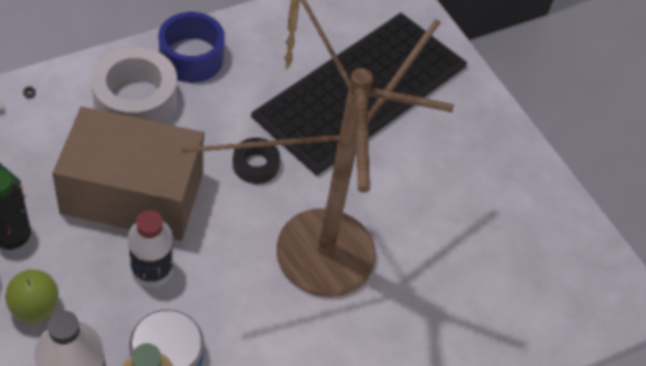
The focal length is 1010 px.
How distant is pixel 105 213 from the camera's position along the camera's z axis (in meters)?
1.242

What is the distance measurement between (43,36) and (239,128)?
1.123m

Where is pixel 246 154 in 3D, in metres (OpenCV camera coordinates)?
(-0.102, -0.038, 1.336)

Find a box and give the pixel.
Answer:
(128, 170)

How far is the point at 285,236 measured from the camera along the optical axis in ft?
4.158

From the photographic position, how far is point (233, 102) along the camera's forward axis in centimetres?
139.8

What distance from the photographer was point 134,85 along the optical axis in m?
1.396

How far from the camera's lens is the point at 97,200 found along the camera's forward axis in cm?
122.1

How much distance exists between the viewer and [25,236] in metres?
1.223

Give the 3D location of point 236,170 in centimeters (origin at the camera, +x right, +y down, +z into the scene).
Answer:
(-11.3, -1.6, 132.1)

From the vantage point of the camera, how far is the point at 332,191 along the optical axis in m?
1.149

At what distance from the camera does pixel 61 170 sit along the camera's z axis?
1.193 metres
